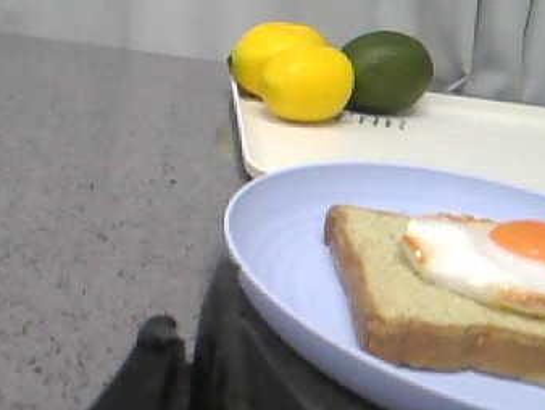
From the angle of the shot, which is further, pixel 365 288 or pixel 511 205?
pixel 511 205

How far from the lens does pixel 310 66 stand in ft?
1.920

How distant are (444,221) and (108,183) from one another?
0.606 ft

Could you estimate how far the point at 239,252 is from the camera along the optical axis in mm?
334

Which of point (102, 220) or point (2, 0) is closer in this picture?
point (102, 220)

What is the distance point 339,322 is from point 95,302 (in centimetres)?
10.0

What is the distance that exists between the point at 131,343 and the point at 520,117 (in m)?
0.531

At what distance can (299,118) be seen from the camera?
59.7 cm

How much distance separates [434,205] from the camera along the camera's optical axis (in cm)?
44.9

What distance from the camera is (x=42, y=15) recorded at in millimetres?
749

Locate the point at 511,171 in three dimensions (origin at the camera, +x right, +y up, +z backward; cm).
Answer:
(16.9, 2.4, -58.0)

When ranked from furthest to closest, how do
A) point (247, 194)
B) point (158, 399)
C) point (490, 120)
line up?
point (490, 120) > point (247, 194) > point (158, 399)

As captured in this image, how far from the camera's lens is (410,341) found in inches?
11.74

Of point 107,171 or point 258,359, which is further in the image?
point 107,171

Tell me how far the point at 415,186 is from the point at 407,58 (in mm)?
227

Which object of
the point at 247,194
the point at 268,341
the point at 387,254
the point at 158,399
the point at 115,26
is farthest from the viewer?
the point at 115,26

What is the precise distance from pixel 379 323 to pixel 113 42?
55.6 cm

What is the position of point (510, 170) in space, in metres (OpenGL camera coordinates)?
(0.169, 0.025, -0.584)

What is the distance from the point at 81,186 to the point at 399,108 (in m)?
0.332

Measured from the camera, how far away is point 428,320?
0.985ft

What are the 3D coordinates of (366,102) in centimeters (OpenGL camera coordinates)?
(7.7, 8.4, -65.8)

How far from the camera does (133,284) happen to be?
335 mm

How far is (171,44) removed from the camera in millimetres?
783
